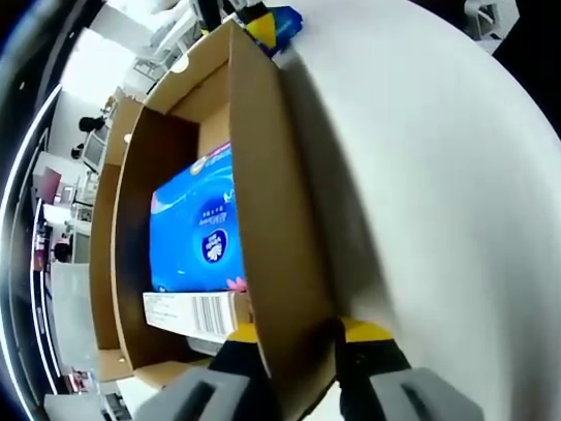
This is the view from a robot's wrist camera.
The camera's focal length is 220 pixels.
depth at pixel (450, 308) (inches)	4.3
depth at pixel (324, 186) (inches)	7.2
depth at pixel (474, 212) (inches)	4.5
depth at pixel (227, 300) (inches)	4.1
